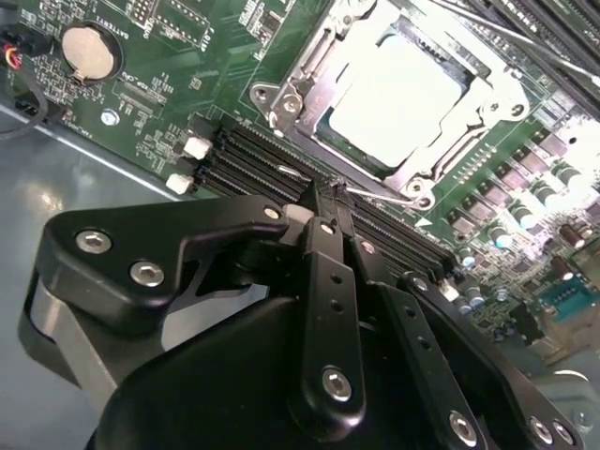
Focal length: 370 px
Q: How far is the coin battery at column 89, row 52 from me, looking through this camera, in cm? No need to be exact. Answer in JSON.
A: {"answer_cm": 14}
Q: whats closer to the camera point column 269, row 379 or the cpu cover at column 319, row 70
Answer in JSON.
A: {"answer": "point column 269, row 379"}
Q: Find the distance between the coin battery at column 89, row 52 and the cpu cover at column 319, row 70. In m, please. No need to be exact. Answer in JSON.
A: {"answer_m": 0.09}
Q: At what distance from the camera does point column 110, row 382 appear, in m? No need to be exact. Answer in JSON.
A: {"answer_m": 0.06}
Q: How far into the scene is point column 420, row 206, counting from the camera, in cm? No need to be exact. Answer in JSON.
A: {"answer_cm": 18}
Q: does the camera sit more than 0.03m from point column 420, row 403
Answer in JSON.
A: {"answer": true}
